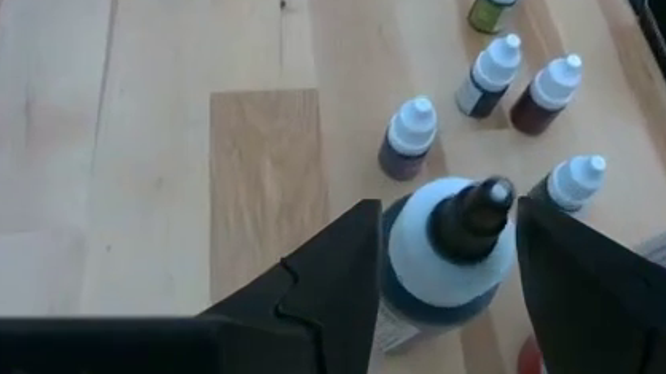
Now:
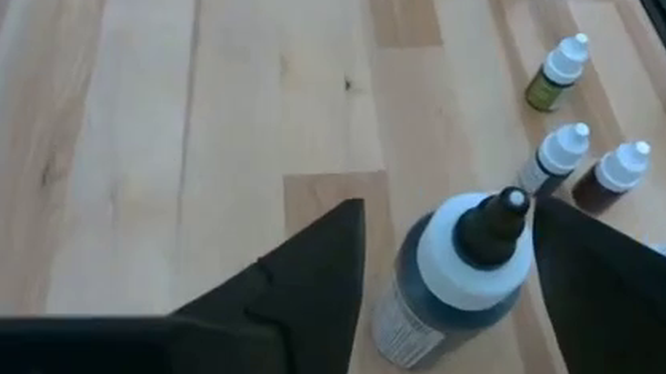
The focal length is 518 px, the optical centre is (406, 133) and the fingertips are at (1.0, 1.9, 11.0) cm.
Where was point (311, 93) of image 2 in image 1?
[243, 12]
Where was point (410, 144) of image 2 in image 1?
[345, 63]
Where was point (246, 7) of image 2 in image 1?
out of view
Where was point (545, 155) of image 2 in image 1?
[478, 70]
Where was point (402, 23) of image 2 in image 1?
out of view
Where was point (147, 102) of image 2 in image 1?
[66, 17]
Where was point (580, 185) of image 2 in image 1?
[517, 106]
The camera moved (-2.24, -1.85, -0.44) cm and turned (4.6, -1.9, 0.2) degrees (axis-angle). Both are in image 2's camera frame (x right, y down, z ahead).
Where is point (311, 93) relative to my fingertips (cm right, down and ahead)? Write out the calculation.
Match in image 1: (243, 12)
Lens distortion: small
With the camera's turn undone = (243, 12) rotated by (-4.6, 1.9, -0.2) degrees = (264, 57)
Parallax in x = 264 − 311 = -47 px
Pixels from centre = 264 − 406 = -142 px
Depth = (focal length × move right − pixels from centre × move ahead) ÷ parallax = (518 × (-2.24) − (-142) × (-0.44)) ÷ (-47) = (-1160.32 − 62.48) ÷ (-47) = -1222.8 ÷ (-47) = 26.0 cm
Right of the camera = (x − centre x) × depth ÷ focal length = (311 − 406) × 26.0 ÷ 518 = -4.8 cm
Down from the camera = (y − centre y) × depth ÷ focal length = (93 − 133) × 26.0 ÷ 518 = -2.0 cm
From the fingertips = (right, down, depth) − fingertips = (-4.8, -2.0, 26.0) − (1.0, 1.9, 11.0) = (-5.8, -3.9, 15.0) cm
Between the fingers? no
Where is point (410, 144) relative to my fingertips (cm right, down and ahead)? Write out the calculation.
Match in image 1: (345, 63)
Lens distortion: small
With the camera's turn undone = (345, 63) rotated by (-4.6, 1.9, -0.2) degrees = (363, 105)
Parallax in x = 363 − 410 = -47 px
Pixels from centre = 363 − 406 = -43 px
Depth = (focal length × move right − pixels from centre × move ahead) ÷ parallax = (518 × (-2.24) − (-43) × (-0.44)) ÷ (-47) = (-1160.32 − 18.92) ÷ (-47) = -1179.24 ÷ (-47) = 25.1 cm
Right of the camera = (x − centre x) × depth ÷ focal length = (410 − 406) × 25.1 ÷ 518 = 0.2 cm
Down from the camera = (y − centre y) × depth ÷ focal length = (144 − 133) × 25.1 ÷ 518 = 0.5 cm
From the fingertips = (right, down, depth) − fingertips = (0.2, 0.5, 25.1) − (1.0, 1.9, 11.0) = (-0.8, -1.4, 14.1) cm
Between the fingers? no
